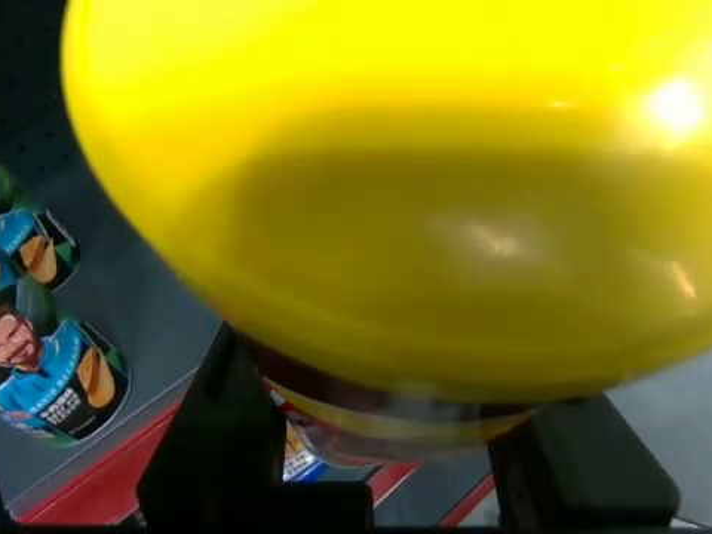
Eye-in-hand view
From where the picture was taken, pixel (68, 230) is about 0.399 metres away.
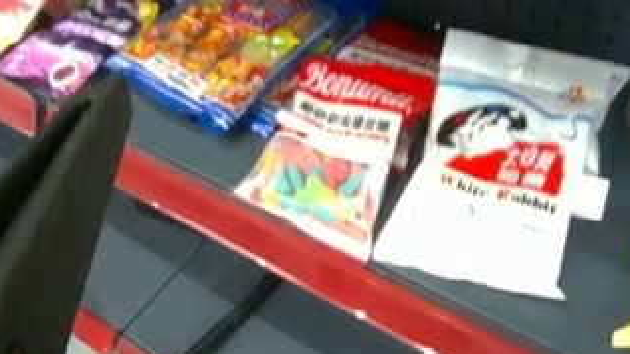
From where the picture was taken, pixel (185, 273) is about 0.969 metres away.
